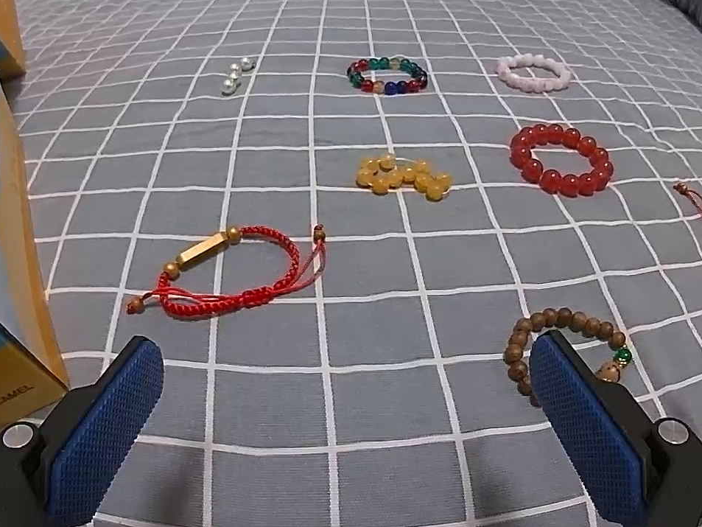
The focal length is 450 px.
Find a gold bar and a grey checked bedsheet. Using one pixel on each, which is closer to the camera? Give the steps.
Gold bar: at (208, 247), depth ~ 22.3 cm
Grey checked bedsheet: at (342, 500), depth ~ 14.6 cm
Comparison: 14.6 < 22.3
Answer: grey checked bedsheet
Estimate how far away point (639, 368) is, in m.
0.177
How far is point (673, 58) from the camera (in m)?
0.470
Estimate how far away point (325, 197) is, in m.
0.259
